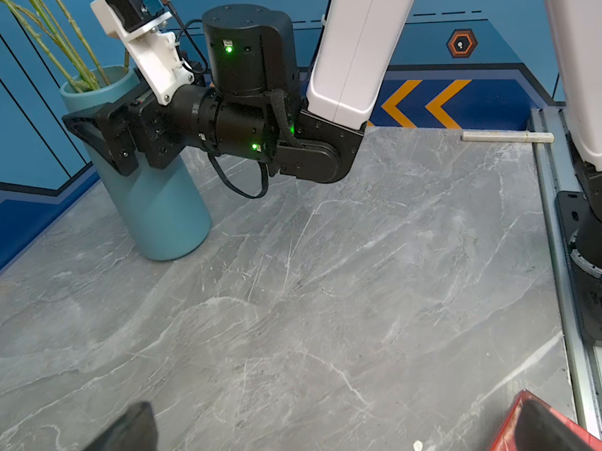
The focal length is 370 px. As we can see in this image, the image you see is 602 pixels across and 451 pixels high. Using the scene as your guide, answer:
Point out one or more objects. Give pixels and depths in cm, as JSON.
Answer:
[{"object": "mid floor", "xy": [337, 407], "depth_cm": 33.6}]

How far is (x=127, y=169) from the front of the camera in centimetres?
37.8

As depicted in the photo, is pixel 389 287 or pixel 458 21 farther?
pixel 458 21

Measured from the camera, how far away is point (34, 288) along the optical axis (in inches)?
20.75

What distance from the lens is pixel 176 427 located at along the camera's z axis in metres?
0.357

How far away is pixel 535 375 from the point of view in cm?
31.5

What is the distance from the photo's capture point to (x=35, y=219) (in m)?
0.640

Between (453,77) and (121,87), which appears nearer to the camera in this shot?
(121,87)

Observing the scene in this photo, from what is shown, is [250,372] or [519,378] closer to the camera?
[519,378]

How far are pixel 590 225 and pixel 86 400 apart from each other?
52.7cm

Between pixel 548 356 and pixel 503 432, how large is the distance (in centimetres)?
10.9

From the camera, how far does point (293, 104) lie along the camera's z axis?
321mm

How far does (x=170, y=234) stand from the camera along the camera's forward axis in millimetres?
480

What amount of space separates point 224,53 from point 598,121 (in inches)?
11.33

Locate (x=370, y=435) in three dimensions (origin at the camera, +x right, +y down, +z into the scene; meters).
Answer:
(0.061, 0.166, 0.314)

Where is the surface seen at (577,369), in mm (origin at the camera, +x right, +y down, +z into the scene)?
(247, 120, 310)

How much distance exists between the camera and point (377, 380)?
0.343 meters

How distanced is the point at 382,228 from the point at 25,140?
1.847 ft
